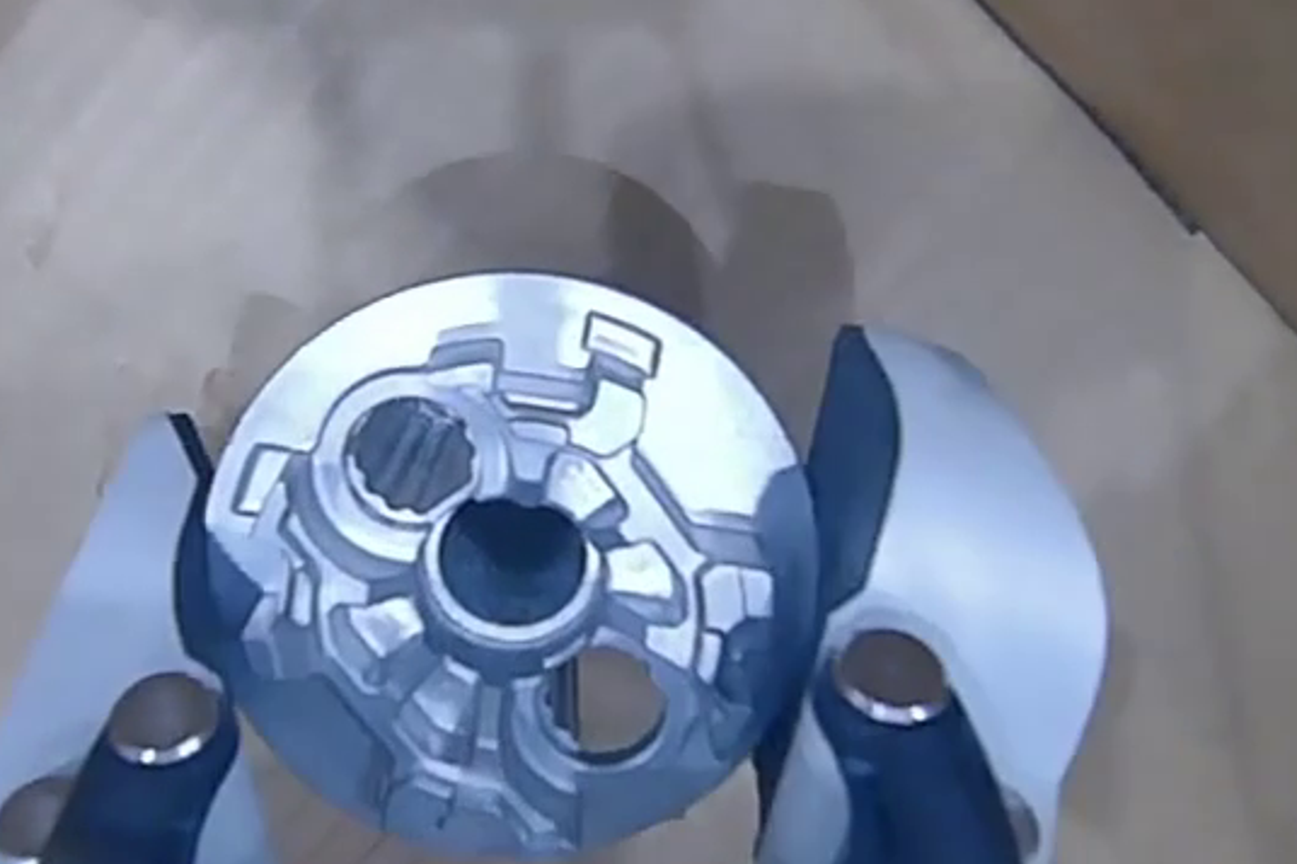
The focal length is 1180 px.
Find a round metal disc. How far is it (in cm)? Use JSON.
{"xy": [506, 565], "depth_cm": 10.3}
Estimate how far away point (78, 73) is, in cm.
15.3
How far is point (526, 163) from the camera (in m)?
0.156
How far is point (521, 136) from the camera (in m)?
0.156
